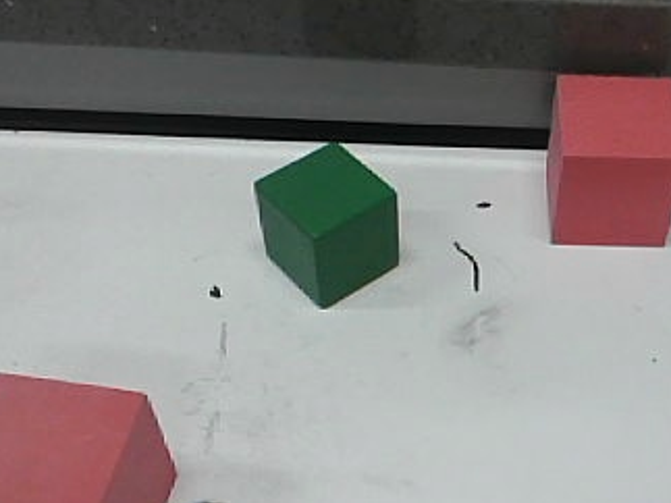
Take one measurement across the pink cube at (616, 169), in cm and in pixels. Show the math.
Physical size: about 8.1 cm
Opposite edges: (616, 77), (616, 244)
Apparent size = 244 - 77 = 167 px
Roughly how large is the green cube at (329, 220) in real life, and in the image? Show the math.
Physical size: about 6.4 cm
Opposite edges: (298, 161), (364, 284)
Apparent size = sqrt((364 - 298)^2 + (284 - 161)^2) = 140 px
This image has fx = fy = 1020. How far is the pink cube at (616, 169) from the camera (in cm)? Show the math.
Depth = focal length * physical size / apparent size = 1020 * 8.1 / 167 = 49.5 cm
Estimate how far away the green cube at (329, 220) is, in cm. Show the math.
Depth = focal length * physical size / apparent size = 1020 * 6.4 / 140 = 46.6 cm
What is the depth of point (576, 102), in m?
0.49
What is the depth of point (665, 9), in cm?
48.8
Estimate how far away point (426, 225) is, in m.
0.52
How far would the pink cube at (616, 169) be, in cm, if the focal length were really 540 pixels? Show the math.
Depth = focal length * physical size / apparent size = 540 * 8.1 / 167 = 26.2 cm
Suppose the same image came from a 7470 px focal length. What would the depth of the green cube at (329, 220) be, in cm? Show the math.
Depth = focal length * physical size / apparent size = 7470 * 6.4 / 140 = 341.5 cm
